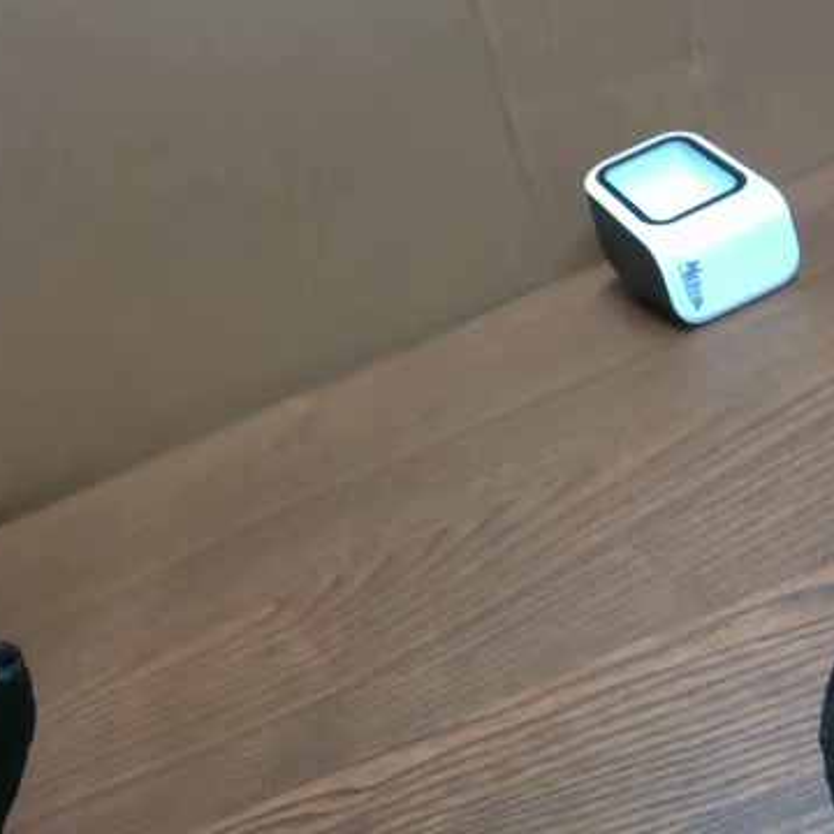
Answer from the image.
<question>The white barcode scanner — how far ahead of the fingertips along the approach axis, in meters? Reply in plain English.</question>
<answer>Along the tool axis, the white barcode scanner sits beyond the tool tip by 0.393 m.</answer>
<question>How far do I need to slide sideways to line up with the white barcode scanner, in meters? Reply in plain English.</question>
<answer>Measured left/right from the fingertips, the white barcode scanner sits 0.173 m right.</answer>
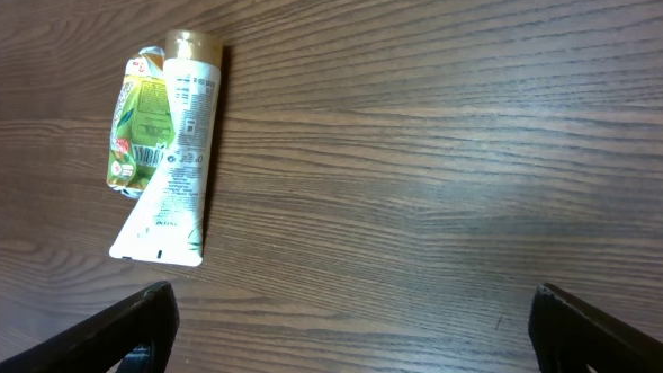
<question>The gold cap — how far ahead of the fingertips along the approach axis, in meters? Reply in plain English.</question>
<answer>Along the tool axis, the gold cap sits beyond the tool tip by 0.250 m.</answer>
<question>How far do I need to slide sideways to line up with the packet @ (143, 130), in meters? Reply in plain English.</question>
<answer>Measured left/right from the fingertips, the packet @ (143, 130) sits 0.194 m left.</answer>
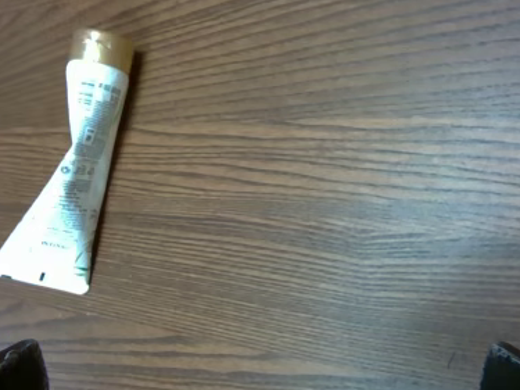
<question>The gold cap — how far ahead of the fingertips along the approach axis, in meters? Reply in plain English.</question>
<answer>Along the tool axis, the gold cap sits beyond the tool tip by 0.286 m.</answer>
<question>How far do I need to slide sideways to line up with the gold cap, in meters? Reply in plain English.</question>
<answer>Measured left/right from the fingertips, the gold cap sits 0.122 m left.</answer>
